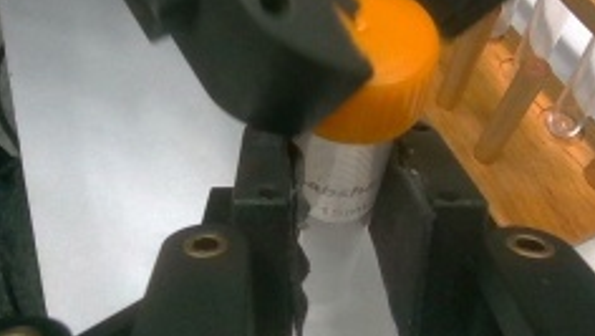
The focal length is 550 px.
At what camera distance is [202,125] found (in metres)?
0.25

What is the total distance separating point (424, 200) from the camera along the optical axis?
3.00 inches

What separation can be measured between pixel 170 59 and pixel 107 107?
40mm

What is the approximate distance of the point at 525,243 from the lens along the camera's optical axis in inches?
2.90

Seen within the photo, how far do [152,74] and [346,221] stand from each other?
0.636 feet

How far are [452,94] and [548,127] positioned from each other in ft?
0.15

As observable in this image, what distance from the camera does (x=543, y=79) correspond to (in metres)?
0.18

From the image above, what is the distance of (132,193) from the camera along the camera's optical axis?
0.23 metres

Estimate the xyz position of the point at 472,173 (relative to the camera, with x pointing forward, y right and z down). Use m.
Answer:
(0.224, 0.071, 0.002)

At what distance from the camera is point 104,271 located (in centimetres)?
21.3

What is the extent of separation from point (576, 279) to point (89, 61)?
9.77 inches

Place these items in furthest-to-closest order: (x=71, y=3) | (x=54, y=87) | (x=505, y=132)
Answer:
(x=71, y=3)
(x=54, y=87)
(x=505, y=132)

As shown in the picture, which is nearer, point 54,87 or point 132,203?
point 132,203

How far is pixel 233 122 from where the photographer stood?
9.88 inches

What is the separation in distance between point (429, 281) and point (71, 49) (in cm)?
24.3

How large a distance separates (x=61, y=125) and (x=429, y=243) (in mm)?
213

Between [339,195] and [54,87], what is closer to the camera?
[339,195]

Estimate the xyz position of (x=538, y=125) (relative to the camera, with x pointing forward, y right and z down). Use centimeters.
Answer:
(23.8, 10.3, -1.9)

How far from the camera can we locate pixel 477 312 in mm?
78

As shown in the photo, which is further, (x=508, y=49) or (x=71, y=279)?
(x=508, y=49)

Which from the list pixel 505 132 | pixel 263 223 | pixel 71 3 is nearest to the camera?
pixel 263 223

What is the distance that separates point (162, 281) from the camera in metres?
0.06

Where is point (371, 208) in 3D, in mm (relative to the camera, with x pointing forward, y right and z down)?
(94, 13, 7)
